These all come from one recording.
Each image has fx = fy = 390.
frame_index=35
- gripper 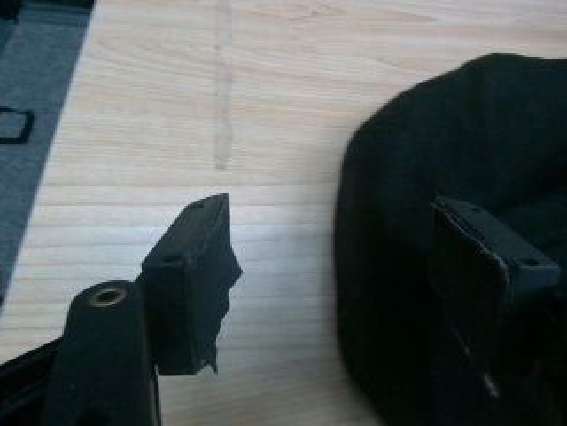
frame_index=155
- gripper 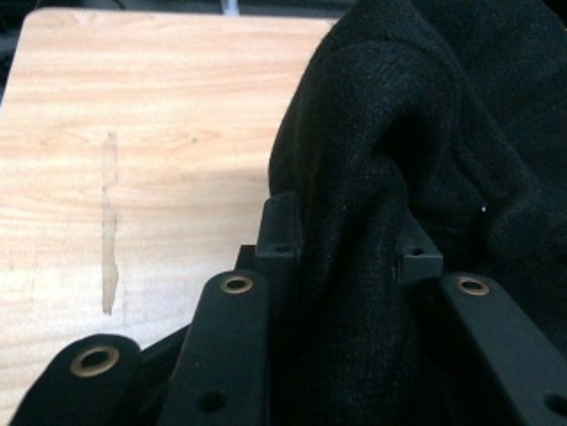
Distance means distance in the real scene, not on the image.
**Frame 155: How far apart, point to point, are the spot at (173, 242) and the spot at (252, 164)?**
91 millimetres

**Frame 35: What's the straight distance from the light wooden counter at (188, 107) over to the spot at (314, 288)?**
118 millimetres

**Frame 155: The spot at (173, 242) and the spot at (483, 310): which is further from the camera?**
the spot at (173, 242)

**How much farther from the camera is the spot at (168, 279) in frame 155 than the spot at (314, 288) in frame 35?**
73 millimetres

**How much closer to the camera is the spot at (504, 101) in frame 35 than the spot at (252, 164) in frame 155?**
120 millimetres

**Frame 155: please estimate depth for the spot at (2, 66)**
1146 millimetres

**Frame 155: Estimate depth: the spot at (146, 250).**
247 millimetres

